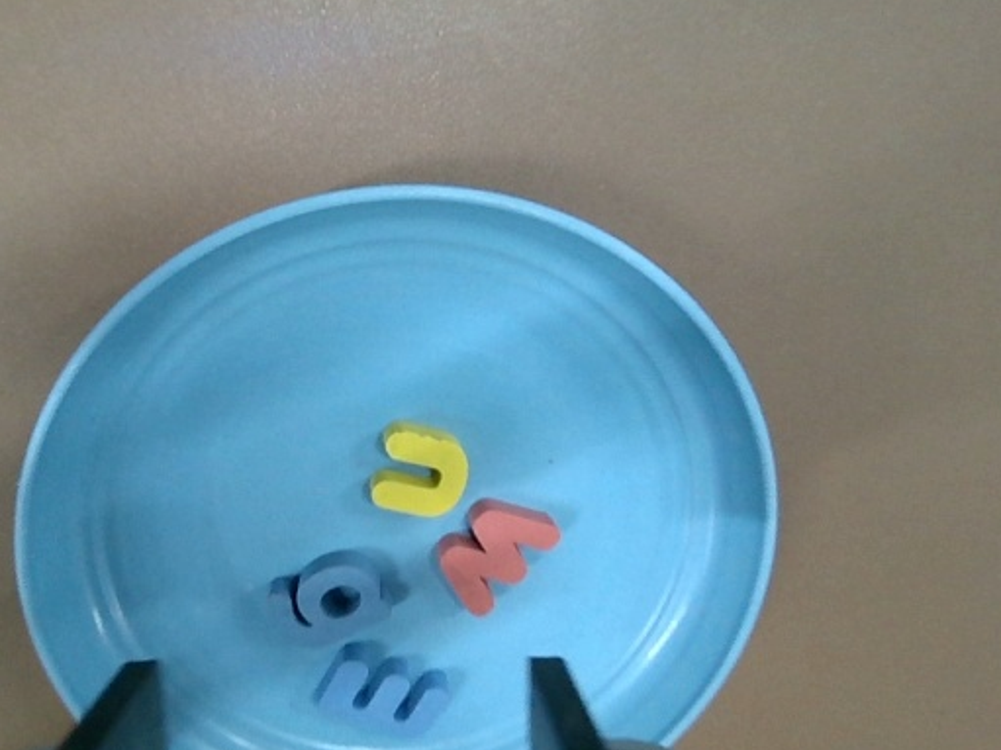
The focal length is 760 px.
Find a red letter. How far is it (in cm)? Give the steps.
Pixel: (492, 553)
Edge pixels: (452, 590), (529, 509)
Span in the image = sqrt((529 - 452)^2 + (590 - 509)^2) = 112 px
Actual span ≈ 3.2 cm
Depth = focal length * actual span / span in the image = 760 * 3.2 / 112 = 21.7 cm
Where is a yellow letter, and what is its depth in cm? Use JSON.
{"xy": [451, 470], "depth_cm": 20.5}
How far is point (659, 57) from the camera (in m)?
0.18
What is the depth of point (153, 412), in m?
0.20
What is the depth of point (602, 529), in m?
0.22
